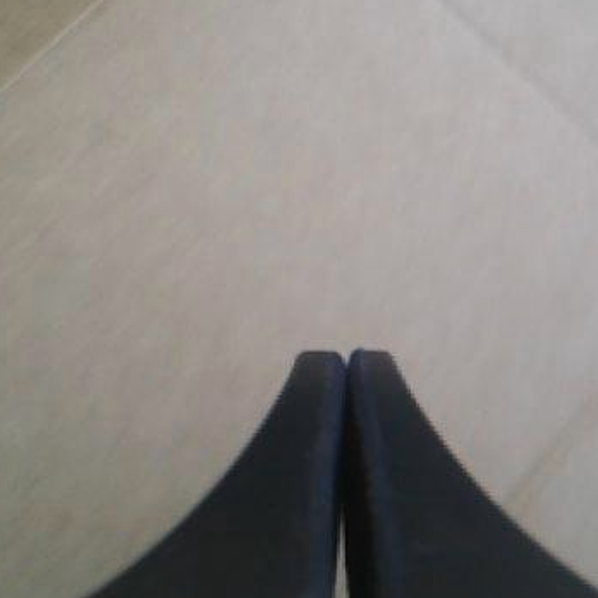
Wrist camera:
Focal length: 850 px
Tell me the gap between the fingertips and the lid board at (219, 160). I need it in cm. 16.7 cm
